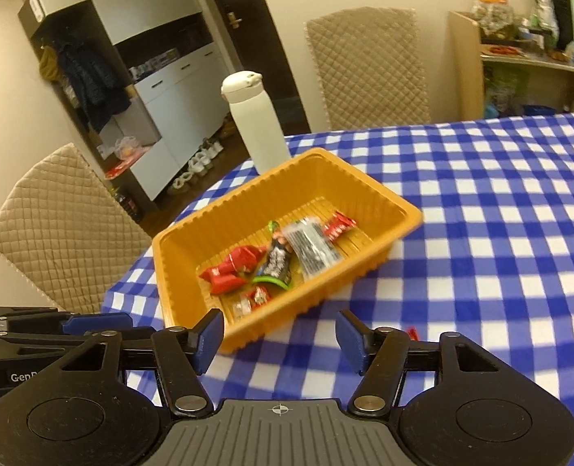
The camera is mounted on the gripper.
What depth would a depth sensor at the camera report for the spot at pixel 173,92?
216.7 centimetres
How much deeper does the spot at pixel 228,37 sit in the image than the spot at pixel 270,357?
233.7 centimetres
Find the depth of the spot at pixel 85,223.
81.3 centimetres
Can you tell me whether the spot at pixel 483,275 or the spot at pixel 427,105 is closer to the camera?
the spot at pixel 483,275
